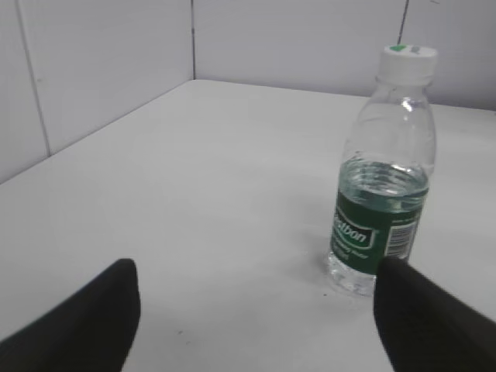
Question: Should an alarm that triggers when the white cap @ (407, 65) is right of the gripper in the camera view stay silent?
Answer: No

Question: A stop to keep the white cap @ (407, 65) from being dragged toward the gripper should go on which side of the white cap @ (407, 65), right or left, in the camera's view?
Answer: Left

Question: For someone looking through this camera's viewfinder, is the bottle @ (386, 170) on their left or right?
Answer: Right

